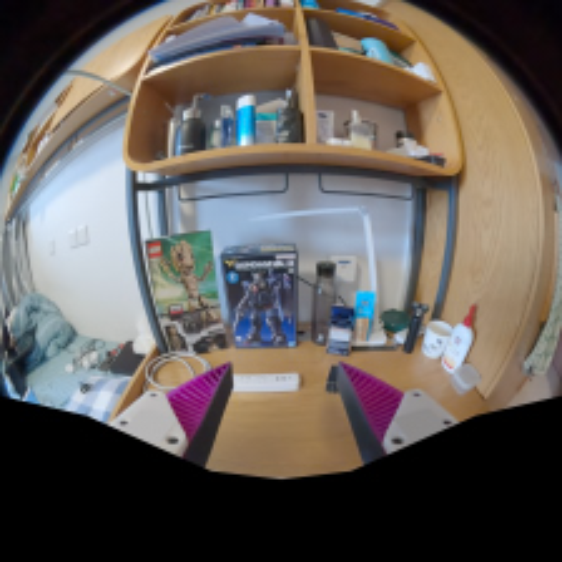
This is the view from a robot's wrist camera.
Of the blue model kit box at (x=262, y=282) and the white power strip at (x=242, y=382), the blue model kit box is taller.
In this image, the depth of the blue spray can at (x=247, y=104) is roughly 33.8cm.
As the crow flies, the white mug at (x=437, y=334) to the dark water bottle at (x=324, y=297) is 36.3cm.
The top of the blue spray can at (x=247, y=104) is 67.1cm above the table.
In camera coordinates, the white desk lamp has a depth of 63.2cm.
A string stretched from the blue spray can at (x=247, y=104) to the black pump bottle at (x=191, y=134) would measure 13.5cm.
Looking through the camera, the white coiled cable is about 53.8cm away.
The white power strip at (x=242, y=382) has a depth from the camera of 49.2cm.
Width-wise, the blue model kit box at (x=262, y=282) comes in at 18.2cm.
